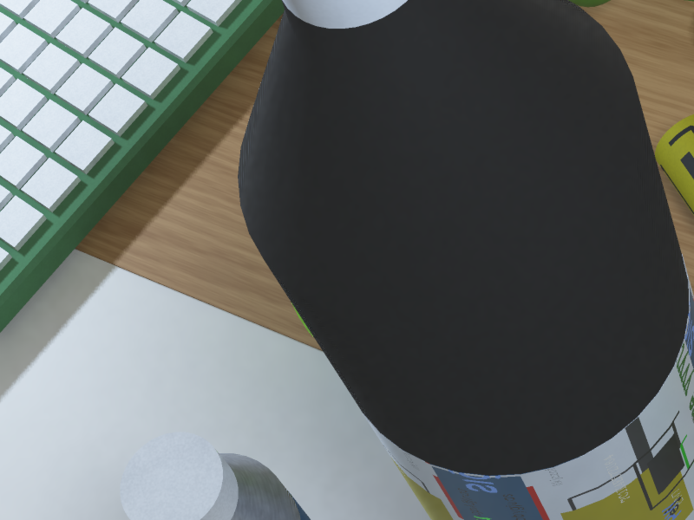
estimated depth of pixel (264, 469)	0.563 meters
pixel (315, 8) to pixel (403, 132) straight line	0.032 meters
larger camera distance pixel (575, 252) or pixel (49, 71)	Pixel (49, 71)
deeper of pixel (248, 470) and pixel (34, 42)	Pixel (34, 42)
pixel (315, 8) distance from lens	0.351 meters
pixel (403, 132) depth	0.369 meters
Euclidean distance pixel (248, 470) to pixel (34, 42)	0.263 meters
